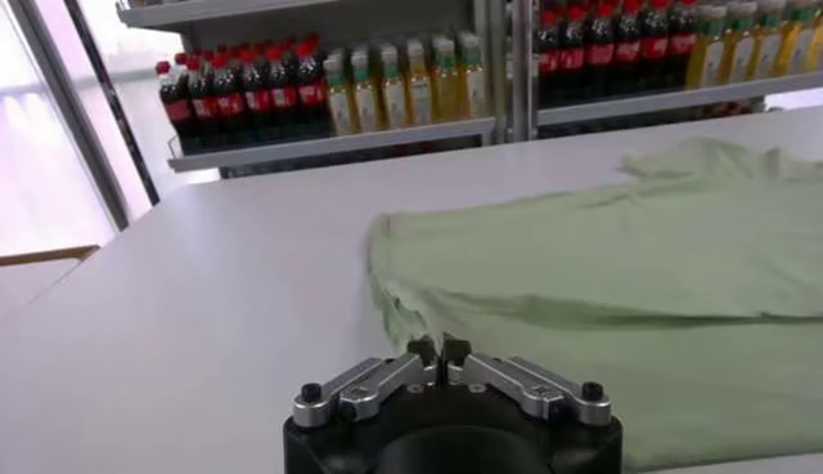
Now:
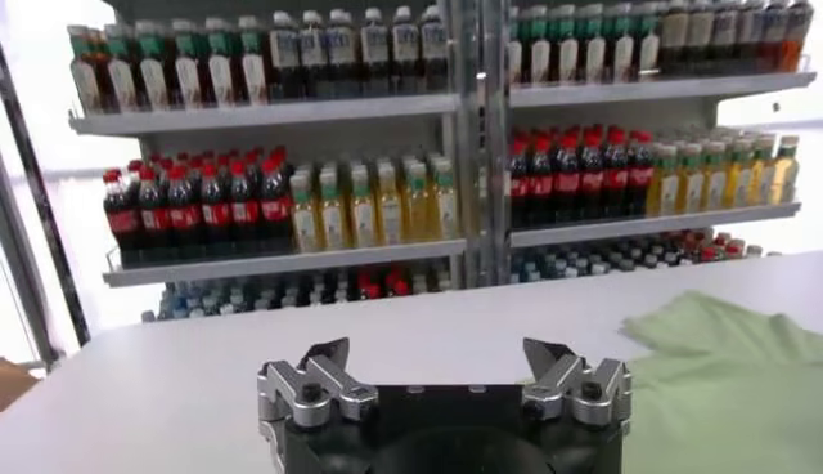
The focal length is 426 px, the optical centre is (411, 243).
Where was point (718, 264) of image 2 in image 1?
[736, 118]
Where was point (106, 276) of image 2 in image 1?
[170, 162]
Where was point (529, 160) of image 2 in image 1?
[561, 31]
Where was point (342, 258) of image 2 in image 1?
[377, 139]
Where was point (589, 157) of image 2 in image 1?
[626, 25]
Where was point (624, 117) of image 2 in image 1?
out of view
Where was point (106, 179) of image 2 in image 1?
[158, 71]
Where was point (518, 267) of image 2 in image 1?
hidden
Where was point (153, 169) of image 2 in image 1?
[197, 60]
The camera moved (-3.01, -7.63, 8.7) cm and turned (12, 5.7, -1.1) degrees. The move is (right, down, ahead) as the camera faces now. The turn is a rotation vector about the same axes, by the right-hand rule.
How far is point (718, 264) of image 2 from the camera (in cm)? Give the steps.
In image 1: (736, 118)
Lens distortion: small
With the camera's turn undone = (736, 118) rotated by (-12, -5.7, 1.1) degrees = (665, 221)
Parallax in x = 665 - 718 = -53 px
Pixels from centre = 665 - 411 = 254 px
Depth = (focal length * move right - pixels from centre * move ahead) / parallax = (426 * (-3.01) - 254 * 8.7) / (-53) = (-1282.26 - 2209.8) / (-53) = -3492.06 / (-53) = 65.9 cm
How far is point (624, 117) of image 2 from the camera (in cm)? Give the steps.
In image 1: out of view, so can't triangulate
Estimated depth ~ 142.8 cm
